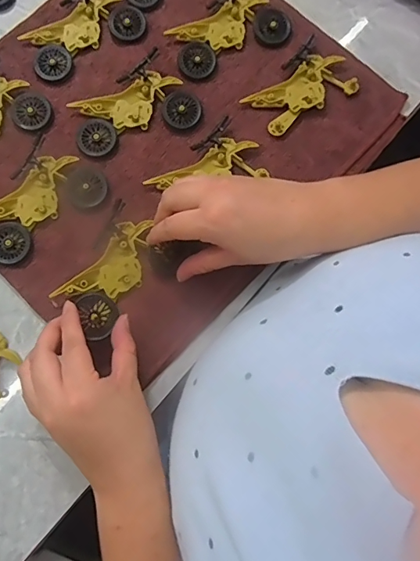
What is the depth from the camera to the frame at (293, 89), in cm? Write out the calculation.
Opposite edges: (255, 108), (344, 57)
Actual span across the line of sight: about 9.9 cm
Apparent span = sqrt((344 - 255)^2 + (108 - 57)^2) = 103 px
Focal length: about 440 px
Distance from the camera = focal length * actual span / apparent span = 440 * 9.9 / 103 = 42.3 cm
